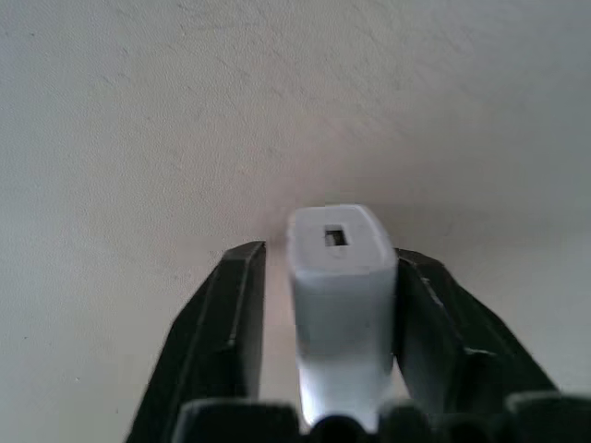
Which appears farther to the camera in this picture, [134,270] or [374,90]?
[134,270]

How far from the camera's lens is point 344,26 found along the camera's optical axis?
85 mm

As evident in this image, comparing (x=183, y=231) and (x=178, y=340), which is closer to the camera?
(x=178, y=340)

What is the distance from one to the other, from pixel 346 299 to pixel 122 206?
0.074m

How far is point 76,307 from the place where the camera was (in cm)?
13.0

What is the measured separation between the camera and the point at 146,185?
0.345 feet

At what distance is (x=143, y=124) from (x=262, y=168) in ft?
0.112

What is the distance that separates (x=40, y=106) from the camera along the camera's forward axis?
0.324ft

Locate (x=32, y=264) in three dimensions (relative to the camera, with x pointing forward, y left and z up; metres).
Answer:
(0.122, 0.087, -0.015)

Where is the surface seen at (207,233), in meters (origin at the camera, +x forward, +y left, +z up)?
(0.111, 0.025, -0.004)

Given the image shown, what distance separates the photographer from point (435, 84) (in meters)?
0.090

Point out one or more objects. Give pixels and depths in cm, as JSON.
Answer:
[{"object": "white charger", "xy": [340, 295], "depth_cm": 7.6}]

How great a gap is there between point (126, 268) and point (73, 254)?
18mm

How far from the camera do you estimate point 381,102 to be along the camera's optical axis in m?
0.092

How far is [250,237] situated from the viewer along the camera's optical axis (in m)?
0.112

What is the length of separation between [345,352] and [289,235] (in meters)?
0.029

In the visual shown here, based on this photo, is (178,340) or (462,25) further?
(462,25)

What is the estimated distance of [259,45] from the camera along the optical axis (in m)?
0.089
